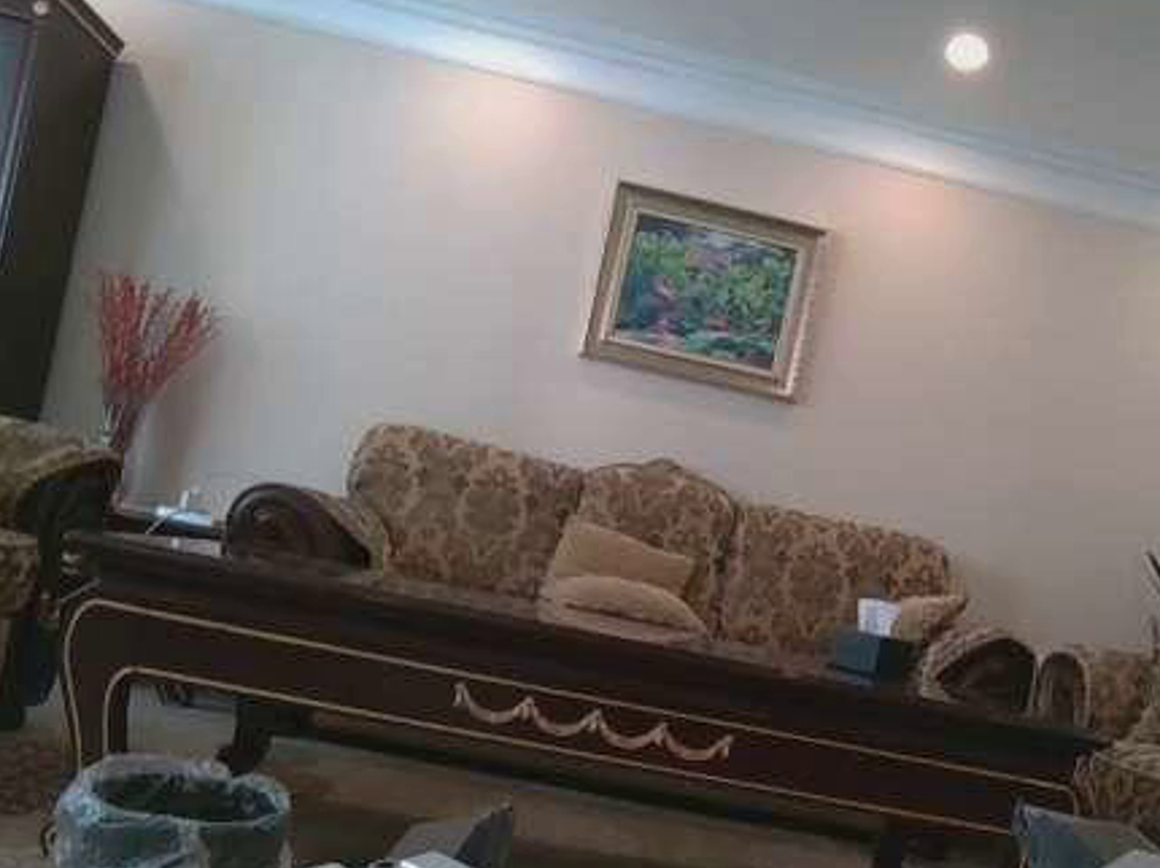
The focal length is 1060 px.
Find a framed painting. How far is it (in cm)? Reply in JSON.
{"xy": [708, 281], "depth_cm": 391.4}
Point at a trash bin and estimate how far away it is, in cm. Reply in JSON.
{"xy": [168, 845], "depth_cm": 110.9}
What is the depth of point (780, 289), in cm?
393.4
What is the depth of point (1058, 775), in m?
1.804
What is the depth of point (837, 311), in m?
3.969
